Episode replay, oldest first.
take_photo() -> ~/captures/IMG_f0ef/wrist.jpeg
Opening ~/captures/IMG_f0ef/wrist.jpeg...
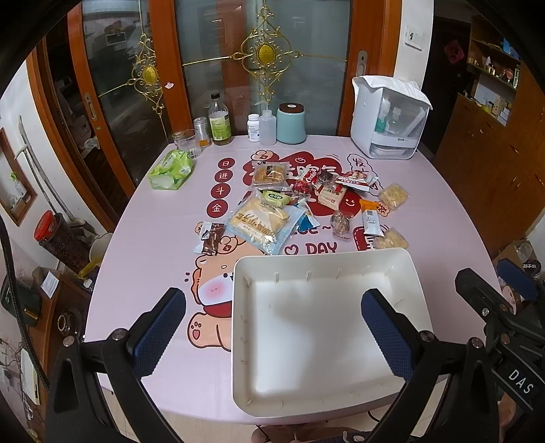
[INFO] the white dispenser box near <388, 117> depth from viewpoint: 555 millimeters.
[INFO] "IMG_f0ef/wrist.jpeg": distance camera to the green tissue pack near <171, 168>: 571 millimeters.
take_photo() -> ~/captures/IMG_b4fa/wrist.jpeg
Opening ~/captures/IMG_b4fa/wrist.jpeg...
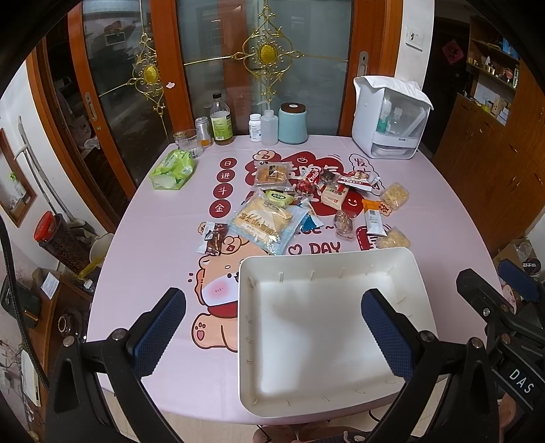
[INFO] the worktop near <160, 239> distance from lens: 462 millimeters.
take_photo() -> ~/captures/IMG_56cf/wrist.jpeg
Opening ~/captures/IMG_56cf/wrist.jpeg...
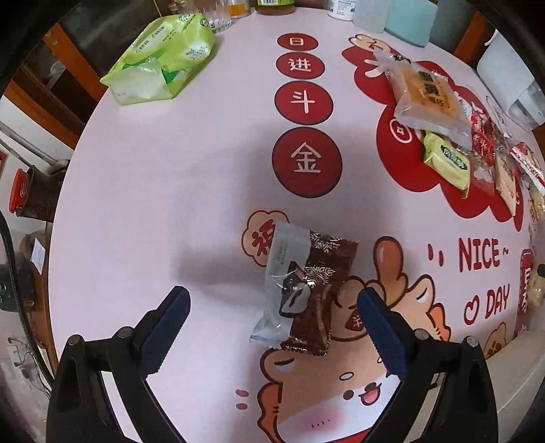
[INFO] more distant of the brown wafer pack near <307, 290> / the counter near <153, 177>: The counter.
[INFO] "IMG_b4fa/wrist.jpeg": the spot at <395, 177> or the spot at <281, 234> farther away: The spot at <395, 177>.
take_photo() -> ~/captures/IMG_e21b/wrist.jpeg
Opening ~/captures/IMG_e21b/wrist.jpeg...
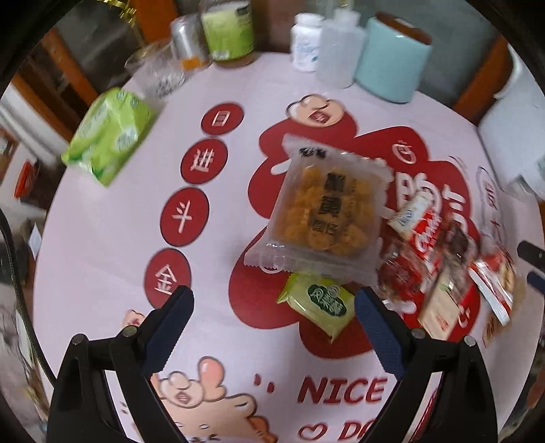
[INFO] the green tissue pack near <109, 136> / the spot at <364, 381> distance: 418 millimeters.
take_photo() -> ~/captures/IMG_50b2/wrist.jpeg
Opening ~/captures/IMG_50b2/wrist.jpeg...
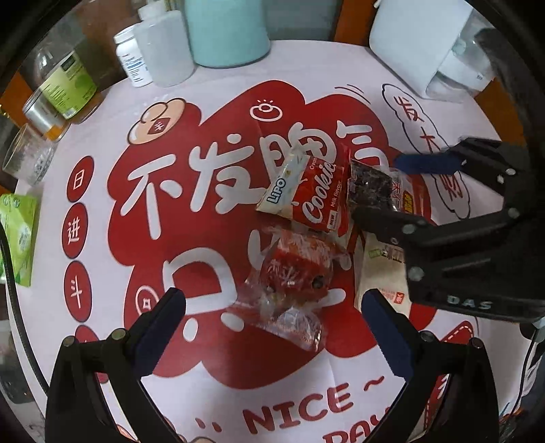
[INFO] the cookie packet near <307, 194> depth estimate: 153 millimeters.
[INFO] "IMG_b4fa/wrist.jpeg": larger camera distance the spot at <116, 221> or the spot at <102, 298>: The spot at <116, 221>.
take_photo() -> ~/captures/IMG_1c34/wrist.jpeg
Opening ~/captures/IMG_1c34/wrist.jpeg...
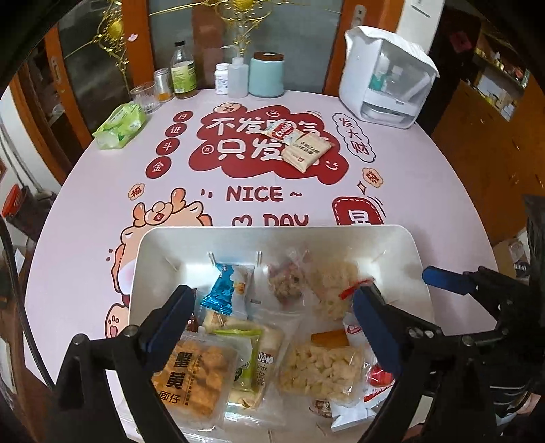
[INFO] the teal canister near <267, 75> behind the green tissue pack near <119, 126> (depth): 97 millimeters.
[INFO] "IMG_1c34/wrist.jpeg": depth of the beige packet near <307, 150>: 394 millimeters.
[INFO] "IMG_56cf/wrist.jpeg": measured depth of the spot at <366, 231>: 143 millimeters.
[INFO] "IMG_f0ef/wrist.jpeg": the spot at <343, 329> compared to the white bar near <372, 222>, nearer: The spot at <343, 329>.
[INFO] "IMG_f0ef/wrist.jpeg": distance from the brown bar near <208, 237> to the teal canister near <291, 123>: 479 millimeters.
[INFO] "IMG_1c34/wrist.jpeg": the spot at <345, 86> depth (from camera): 503 millimeters.
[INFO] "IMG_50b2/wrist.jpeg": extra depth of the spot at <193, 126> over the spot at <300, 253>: 60 millimeters.
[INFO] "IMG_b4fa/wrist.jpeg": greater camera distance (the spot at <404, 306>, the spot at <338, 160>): The spot at <338, 160>.
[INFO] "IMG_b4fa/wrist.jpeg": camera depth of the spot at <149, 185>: 593 millimeters.
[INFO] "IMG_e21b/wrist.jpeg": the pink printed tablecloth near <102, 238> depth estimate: 197 millimeters.
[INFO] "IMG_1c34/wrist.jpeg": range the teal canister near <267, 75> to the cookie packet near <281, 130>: 227 millimeters.
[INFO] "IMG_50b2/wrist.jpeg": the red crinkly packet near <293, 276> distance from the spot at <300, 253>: 15 millimeters.
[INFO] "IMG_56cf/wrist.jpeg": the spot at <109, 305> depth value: 140 millimeters.
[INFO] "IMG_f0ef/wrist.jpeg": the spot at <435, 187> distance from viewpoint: 586 millimeters.
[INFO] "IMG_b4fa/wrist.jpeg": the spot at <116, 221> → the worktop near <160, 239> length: 1089 millimeters.
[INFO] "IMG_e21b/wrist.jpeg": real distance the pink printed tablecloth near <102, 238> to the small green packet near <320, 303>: 256 millimeters.
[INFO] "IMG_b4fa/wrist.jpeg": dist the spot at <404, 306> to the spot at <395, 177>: 461 millimeters.
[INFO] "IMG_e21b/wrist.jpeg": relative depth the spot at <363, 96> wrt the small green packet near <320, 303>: 86 millimeters.
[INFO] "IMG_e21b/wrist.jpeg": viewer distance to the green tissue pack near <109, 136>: 197 millimeters.
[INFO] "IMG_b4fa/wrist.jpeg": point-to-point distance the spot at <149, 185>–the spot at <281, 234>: 475 millimeters.
